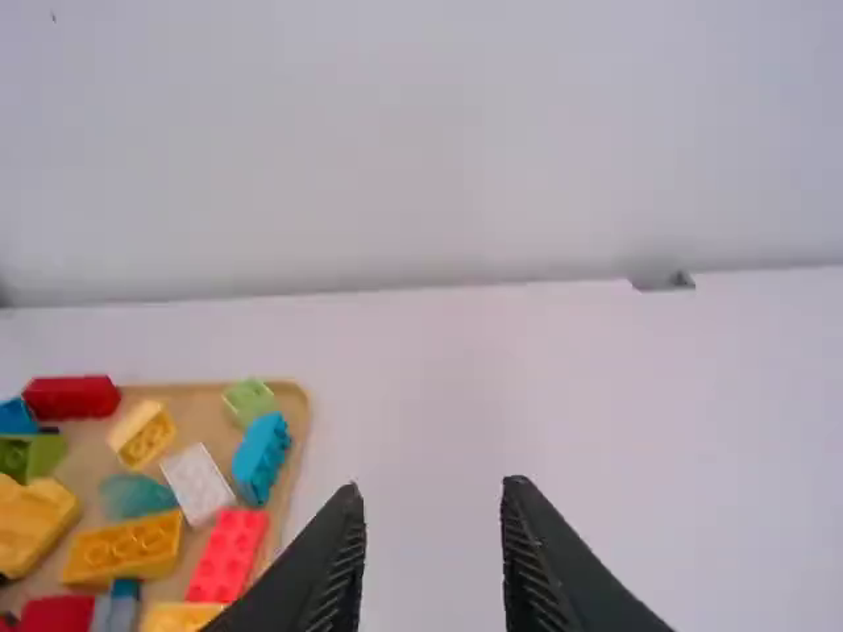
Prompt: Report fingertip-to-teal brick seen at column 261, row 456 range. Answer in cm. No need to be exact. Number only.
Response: 29

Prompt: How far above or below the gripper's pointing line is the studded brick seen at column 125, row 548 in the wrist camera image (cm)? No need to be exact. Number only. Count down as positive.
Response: 19

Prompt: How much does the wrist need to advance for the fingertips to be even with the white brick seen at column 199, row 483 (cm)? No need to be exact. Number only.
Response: 20

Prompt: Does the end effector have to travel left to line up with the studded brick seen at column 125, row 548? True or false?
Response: true

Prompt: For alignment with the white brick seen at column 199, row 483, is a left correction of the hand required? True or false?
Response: true

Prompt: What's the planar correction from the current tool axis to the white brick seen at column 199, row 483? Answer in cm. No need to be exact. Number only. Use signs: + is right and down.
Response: [-16, 19]

